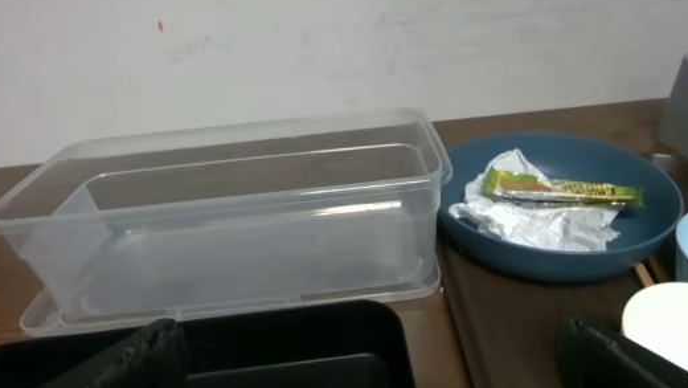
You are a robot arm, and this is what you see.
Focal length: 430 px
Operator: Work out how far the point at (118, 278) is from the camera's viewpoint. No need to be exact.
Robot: 33 centimetres
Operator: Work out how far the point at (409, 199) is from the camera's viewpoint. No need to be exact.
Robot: 29 centimetres
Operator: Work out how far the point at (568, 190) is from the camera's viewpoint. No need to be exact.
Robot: 39 centimetres
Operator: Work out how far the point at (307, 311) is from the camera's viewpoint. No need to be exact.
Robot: 28 centimetres
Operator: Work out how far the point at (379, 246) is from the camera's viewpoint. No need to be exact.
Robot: 32 centimetres
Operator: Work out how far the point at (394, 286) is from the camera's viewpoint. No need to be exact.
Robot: 34 centimetres
